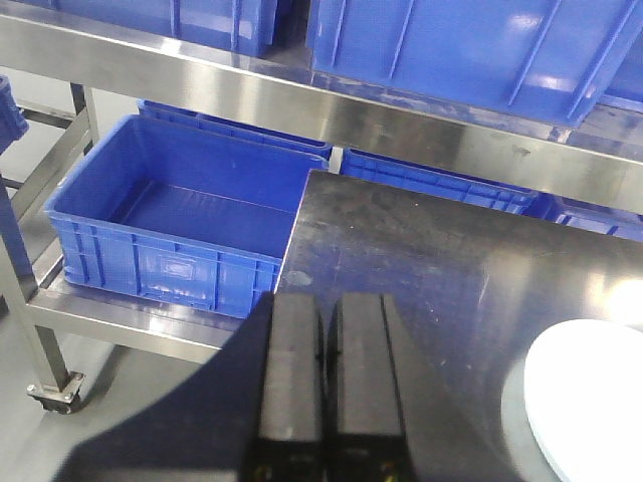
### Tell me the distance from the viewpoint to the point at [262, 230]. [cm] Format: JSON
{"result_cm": 106.1}

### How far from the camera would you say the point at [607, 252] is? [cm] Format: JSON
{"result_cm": 53.6}

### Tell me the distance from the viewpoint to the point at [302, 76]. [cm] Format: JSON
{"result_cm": 50.9}

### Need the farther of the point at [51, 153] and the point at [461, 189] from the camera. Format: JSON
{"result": "point at [51, 153]"}

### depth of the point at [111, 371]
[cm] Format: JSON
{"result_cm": 123.9}

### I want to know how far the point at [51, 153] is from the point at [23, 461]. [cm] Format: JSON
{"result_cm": 76.1}

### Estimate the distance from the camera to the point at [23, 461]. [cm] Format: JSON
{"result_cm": 105.3}

